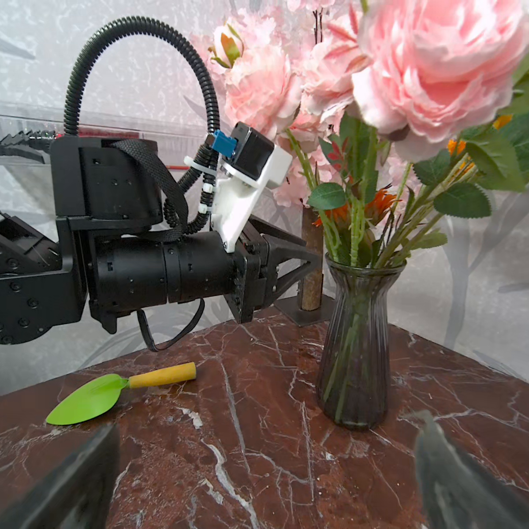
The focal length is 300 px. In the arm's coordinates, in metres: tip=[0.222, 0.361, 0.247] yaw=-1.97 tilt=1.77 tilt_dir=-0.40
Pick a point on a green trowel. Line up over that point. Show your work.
Green trowel: pixel (108, 393)
Going straight down, the gripper lands: below the picture
Offset right in the picture ≈ -0.240 m
Offset up in the picture ≈ 0.294 m
Picture right, in the arm's axes = (cos(yaw), sin(yaw)) = (cos(-1.97), sin(-1.97)) = (-0.389, -0.921)
Picture up, in the arm's axes = (-sin(yaw), cos(yaw)) = (0.921, -0.389)
Move = offset right * picture right + offset up * picture up = -0.240 * (-0.389, -0.921) + 0.294 * (0.921, -0.389) = (0.364, 0.107) m
New position = tip + move = (0.222, 0.361) + (0.364, 0.107) = (0.586, 0.468) m
Length of the move = sqrt(0.364^2 + 0.107^2) = 0.379 m
Lined up before moving (within 0.02 m)? 0.379 >= 0.02, so no
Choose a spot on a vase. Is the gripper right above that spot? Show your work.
Vase: pixel (353, 357)
Going straight down, the gripper lands: below the picture
Offset right in the picture ≈ 0.108 m
Offset up in the picture ≈ 0.266 m
Picture right, in the arm's axes = (cos(yaw), sin(yaw)) = (cos(-1.97), sin(-1.97)) = (-0.389, -0.921)
Picture up, in the arm's axes = (-sin(yaw), cos(yaw)) = (0.921, -0.389)
Move = offset right * picture right + offset up * picture up = 0.108 * (-0.389, -0.921) + 0.266 * (0.921, -0.389) = (0.203, -0.203) m
New position = tip + move = (0.222, 0.361) + (0.203, -0.203) = (0.425, 0.158) m
Length of the move = sqrt(0.203^2 + (-0.203)^2) = 0.287 m
Lined up (within 0.02 m)? 0.287 >= 0.02, so no
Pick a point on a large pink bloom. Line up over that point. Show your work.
Large pink bloom: pixel (438, 77)
Going straight down, the gripper lands: below the picture
Offset right in the picture ≈ 0.086 m
Offset up in the picture ≈ 0.083 m
Picture right, in the arm's axes = (cos(yaw), sin(yaw)) = (cos(-1.97), sin(-1.97)) = (-0.389, -0.921)
Picture up, in the arm's axes = (-sin(yaw), cos(yaw)) = (0.921, -0.389)
Move = offset right * picture right + offset up * picture up = 0.086 * (-0.389, -0.921) + 0.083 * (0.921, -0.389) = (0.043, -0.111) m
New position = tip + move = (0.222, 0.361) + (0.043, -0.111) = (0.265, 0.250) m
Length of the move = sqrt(0.043^2 + (-0.111)^2) = 0.119 m
Lined up before moving (within 0.02 m)? 0.119 >= 0.02, so no
